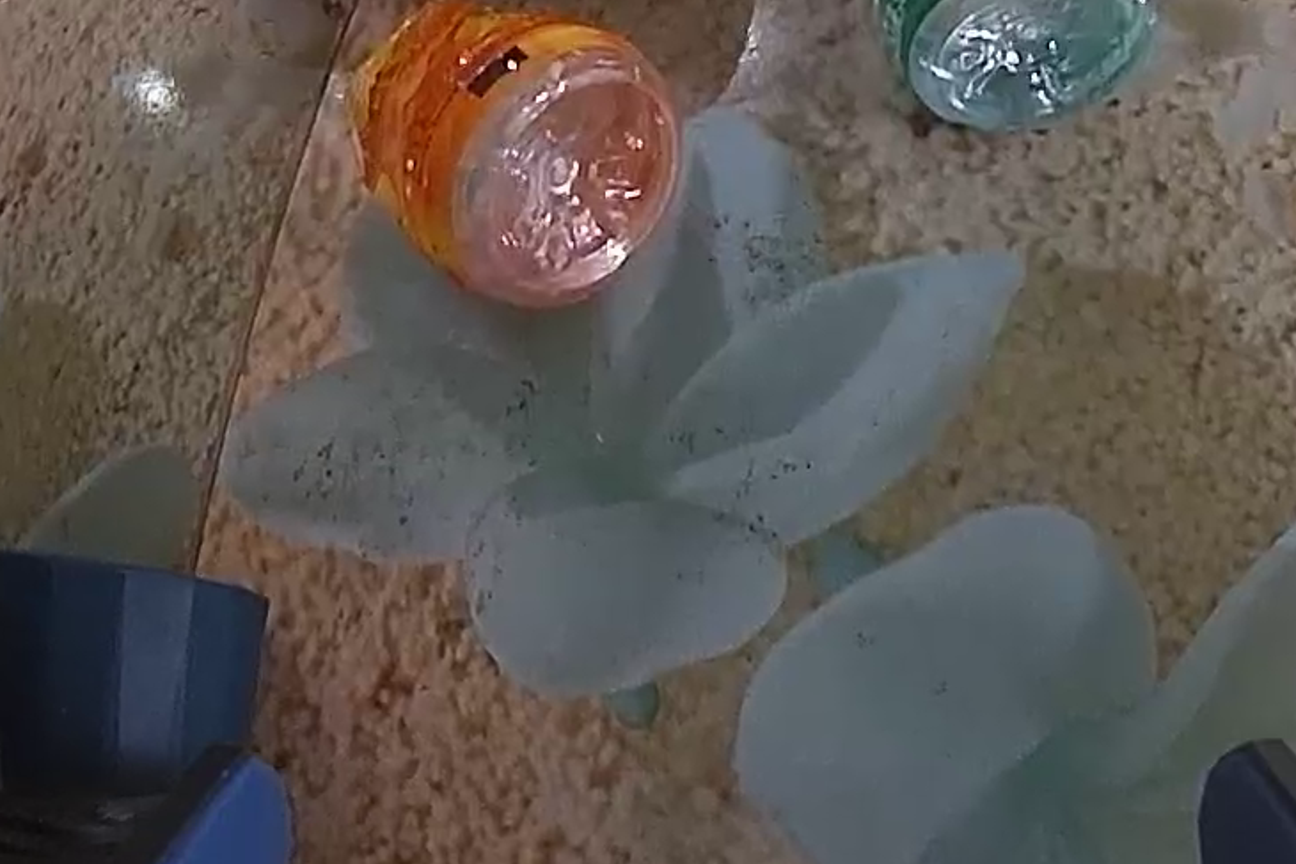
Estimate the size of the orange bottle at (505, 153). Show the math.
Physical span ≈ 6.4 cm
Endpoints: (411, 247), (622, 37)
Apparent span = √((622 − 411)² + (247 − 37)²) = 298 px
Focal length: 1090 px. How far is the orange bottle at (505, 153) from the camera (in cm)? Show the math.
Distance = focal length × physical span ÷ apparent span = 1090 × 6.4 ÷ 298 = 23.4 cm
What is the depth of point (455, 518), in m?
0.249
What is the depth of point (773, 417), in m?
0.246
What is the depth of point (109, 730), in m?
0.184
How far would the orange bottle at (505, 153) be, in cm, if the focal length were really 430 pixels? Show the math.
Distance = focal length × physical span ÷ apparent span = 430 × 6.4 ÷ 298 = 9.2 cm
